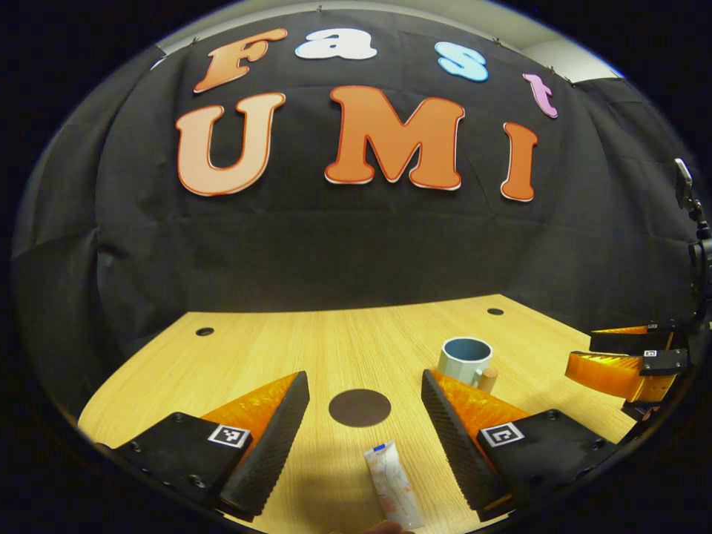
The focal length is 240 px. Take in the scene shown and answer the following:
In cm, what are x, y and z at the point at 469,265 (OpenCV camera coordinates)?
(37.5, -0.6, 71.9)

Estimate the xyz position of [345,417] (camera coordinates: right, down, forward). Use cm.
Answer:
(-1.7, 23.6, 26.6)

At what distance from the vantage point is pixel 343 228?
2.077 feet

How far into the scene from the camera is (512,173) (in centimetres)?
61.6

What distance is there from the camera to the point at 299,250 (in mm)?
636

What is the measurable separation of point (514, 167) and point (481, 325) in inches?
23.92

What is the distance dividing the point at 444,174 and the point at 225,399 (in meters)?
0.780

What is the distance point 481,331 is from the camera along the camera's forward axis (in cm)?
51.7

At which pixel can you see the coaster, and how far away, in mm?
(360, 407), 288 mm

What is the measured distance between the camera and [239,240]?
23.78 inches

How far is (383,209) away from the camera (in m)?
0.630

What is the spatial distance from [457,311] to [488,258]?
0.244m

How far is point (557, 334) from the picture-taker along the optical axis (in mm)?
435

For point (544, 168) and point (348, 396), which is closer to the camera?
point (348, 396)

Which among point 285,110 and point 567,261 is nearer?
point 285,110

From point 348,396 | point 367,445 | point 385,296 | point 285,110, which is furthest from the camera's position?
point 385,296

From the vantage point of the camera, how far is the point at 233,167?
20.49 inches

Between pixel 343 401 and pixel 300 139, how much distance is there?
661mm
